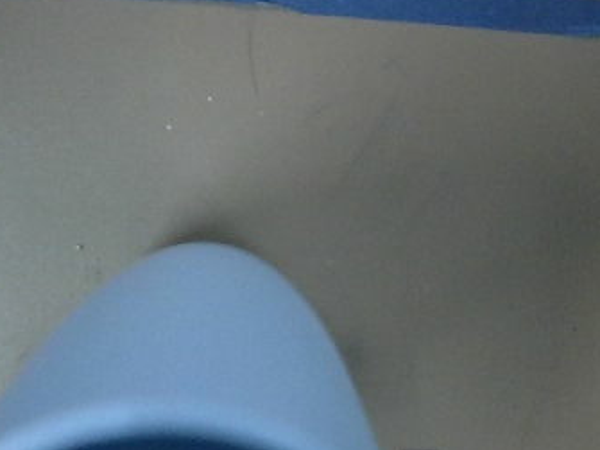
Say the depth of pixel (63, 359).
About 16.3 centimeters
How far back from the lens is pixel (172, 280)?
About 19.2 centimeters
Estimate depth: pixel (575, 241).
About 21.5 centimeters
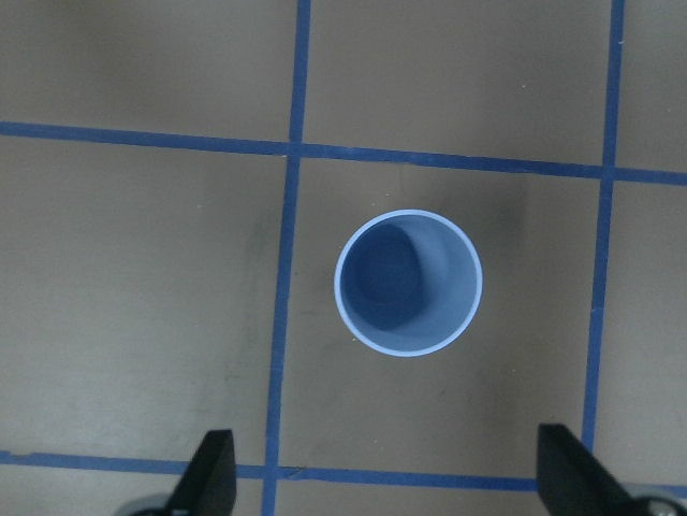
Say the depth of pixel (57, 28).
About 35.8 centimeters
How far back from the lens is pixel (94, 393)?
About 36.4 centimeters
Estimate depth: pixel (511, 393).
About 37.5 centimeters
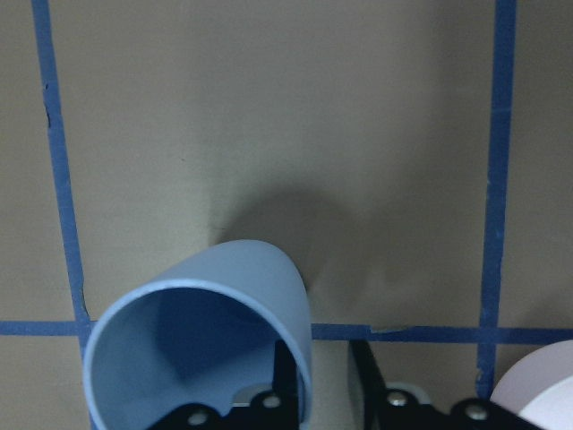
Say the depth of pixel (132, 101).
About 22.7 centimeters
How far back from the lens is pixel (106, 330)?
About 14.7 centimeters
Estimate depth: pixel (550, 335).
About 22.4 centimeters
